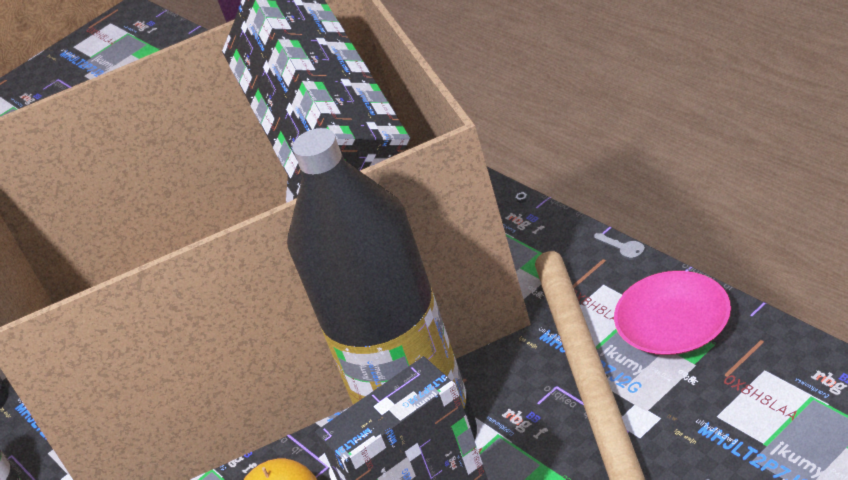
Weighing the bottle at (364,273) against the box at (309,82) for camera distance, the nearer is the bottle.
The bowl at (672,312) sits 117.0 cm from the camera.
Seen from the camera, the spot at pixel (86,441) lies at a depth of 110.7 cm.
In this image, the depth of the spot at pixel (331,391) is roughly 116.8 cm.
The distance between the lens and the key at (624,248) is 124.4 cm.
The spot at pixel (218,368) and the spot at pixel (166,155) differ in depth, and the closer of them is the spot at pixel (218,368).
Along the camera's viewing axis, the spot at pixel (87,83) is 126.0 cm out.
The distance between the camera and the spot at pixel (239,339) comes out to 110.3 cm.
